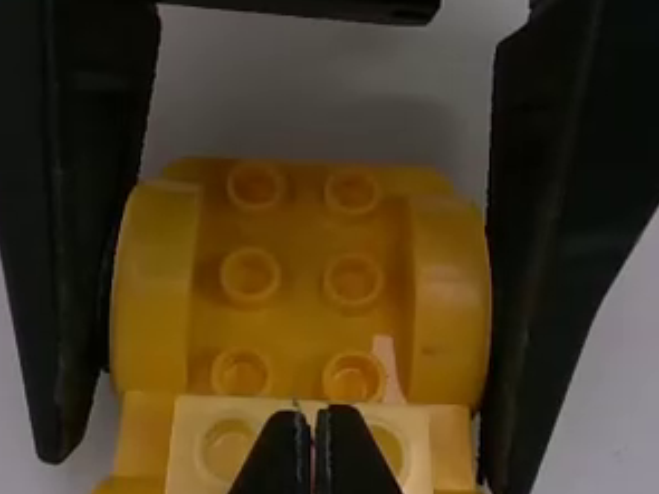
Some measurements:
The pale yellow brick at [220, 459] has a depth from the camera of 10.5 centimeters.
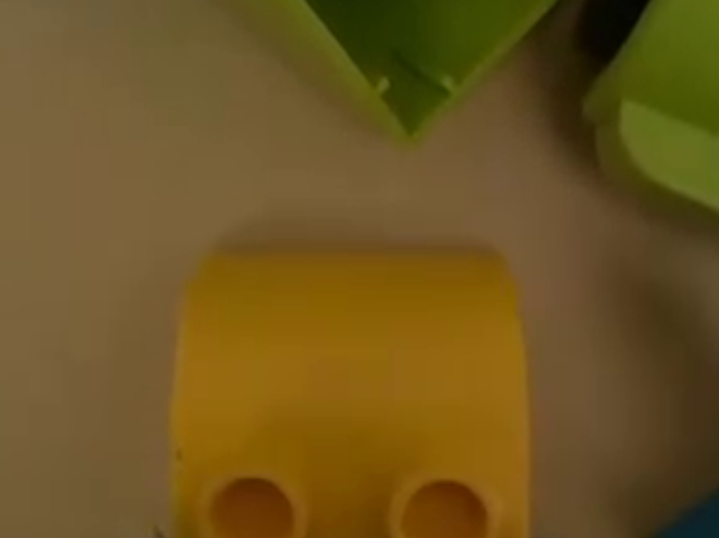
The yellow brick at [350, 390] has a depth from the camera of 8.4 centimeters.
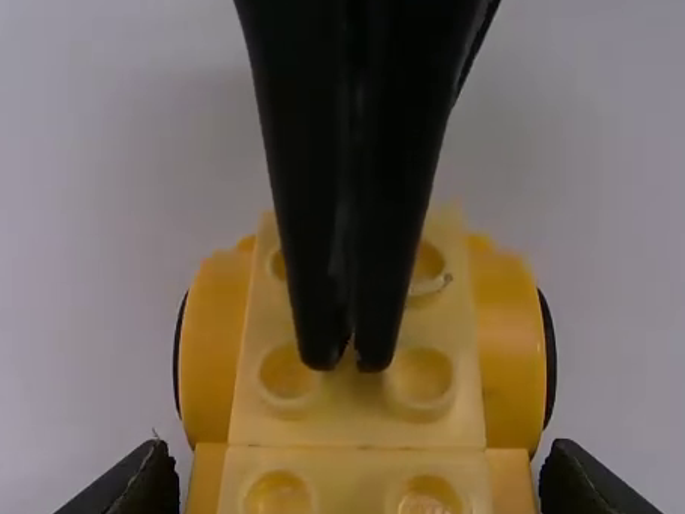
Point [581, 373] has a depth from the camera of 11.7 centimeters.
